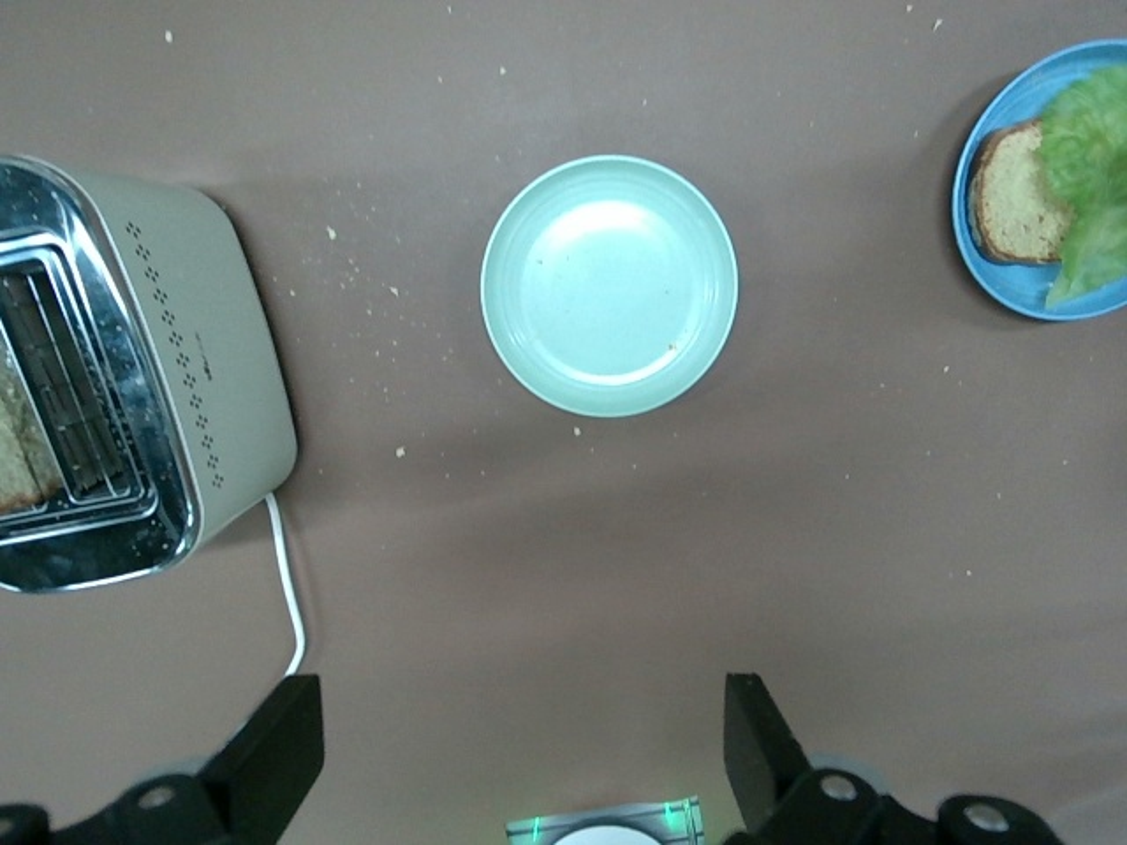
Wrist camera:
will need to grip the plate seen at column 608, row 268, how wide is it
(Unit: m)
0.198 m
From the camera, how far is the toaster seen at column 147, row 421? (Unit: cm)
39.1 cm
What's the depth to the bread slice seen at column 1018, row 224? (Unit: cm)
52.1 cm
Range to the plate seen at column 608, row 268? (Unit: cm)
54.0 cm
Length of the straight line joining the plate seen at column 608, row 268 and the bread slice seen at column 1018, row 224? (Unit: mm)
317 mm
